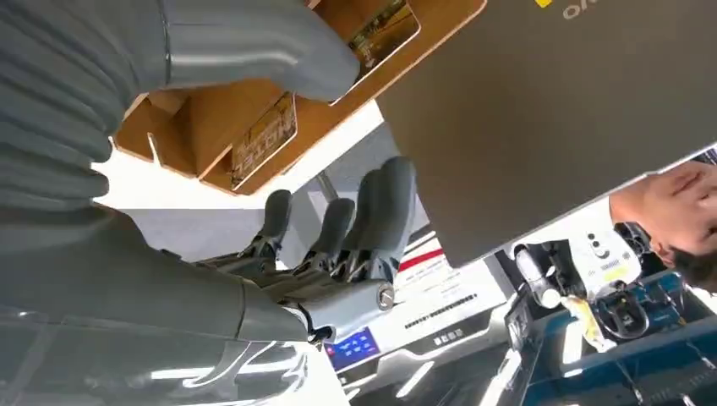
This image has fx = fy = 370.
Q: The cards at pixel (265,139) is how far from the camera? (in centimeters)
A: 19.5 centimeters.
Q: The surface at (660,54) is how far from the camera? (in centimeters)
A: 21.3 centimeters.
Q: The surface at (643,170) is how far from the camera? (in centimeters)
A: 20.5 centimeters.
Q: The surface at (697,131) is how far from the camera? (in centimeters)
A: 19.5 centimeters.
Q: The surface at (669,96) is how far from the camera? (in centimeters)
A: 20.6 centimeters.
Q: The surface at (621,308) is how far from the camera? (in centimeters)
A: 169.9 centimeters.
